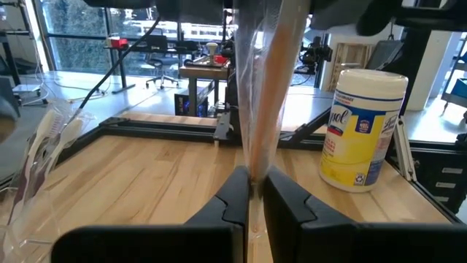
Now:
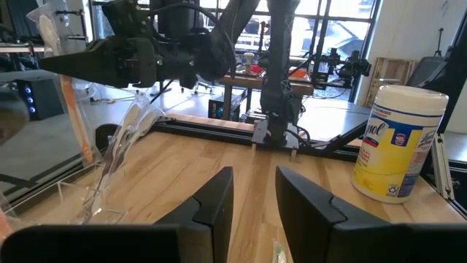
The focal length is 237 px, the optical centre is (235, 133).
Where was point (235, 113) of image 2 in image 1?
[203, 106]
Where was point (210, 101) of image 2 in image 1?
[176, 95]
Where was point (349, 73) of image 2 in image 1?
[312, 59]
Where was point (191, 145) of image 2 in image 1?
[147, 148]
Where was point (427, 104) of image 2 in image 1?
[388, 88]
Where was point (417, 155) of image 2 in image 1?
[381, 141]
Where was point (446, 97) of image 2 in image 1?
[406, 79]
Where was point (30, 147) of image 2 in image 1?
out of view
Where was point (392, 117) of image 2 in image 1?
[355, 104]
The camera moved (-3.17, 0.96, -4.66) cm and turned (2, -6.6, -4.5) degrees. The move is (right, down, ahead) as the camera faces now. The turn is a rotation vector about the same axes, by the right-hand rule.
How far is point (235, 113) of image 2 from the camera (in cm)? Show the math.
Same point in image 1: (203, 106)
Lens distortion: small
With the camera's turn undone = (203, 106) rotated by (-2, 6.6, 4.5) degrees = (232, 113)
Parallax in x = 232 − 235 = -3 px, too small to triangulate
Estimated depth ≈ 260.5 cm
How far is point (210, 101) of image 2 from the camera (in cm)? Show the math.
Same point in image 1: (176, 95)
Lens distortion: small
With the camera's turn undone = (176, 95) rotated by (-2, 6.6, 4.5) degrees = (207, 101)
Parallax in x = 207 − 210 = -3 px, too small to triangulate
Estimated depth ≈ 248.6 cm
